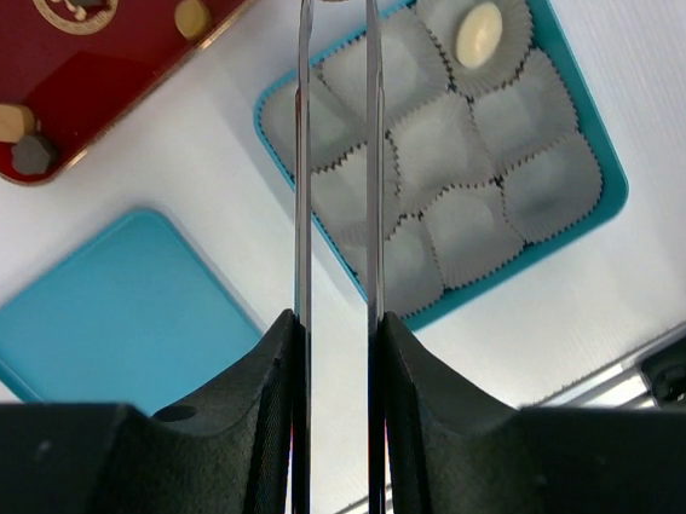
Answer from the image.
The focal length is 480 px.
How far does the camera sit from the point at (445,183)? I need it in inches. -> about 12.8 inches
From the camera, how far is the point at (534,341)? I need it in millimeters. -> about 386 millimeters
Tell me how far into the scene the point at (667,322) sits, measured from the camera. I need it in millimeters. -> about 385 millimeters
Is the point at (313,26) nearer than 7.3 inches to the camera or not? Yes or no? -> no
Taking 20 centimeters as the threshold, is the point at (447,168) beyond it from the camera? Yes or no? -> yes
